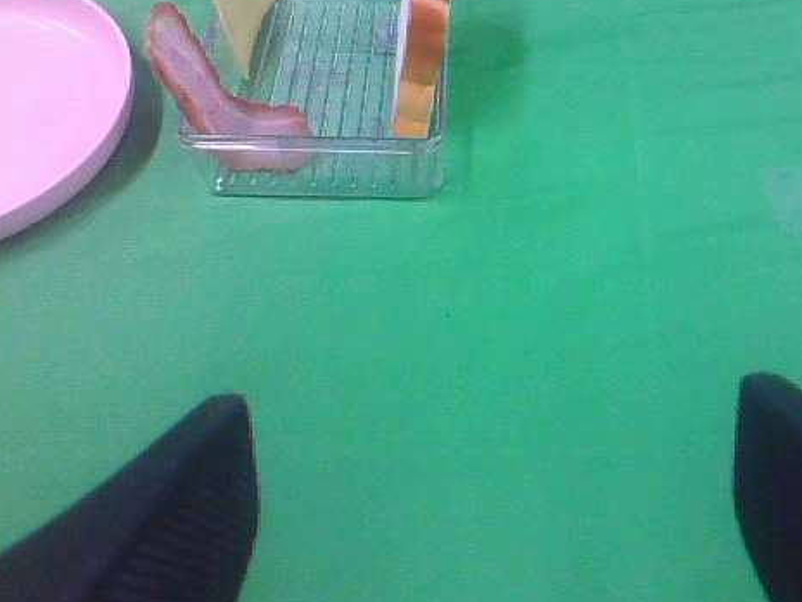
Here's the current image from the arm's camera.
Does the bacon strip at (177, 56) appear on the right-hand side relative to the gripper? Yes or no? no
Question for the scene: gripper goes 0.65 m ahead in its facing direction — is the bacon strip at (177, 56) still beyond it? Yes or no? no
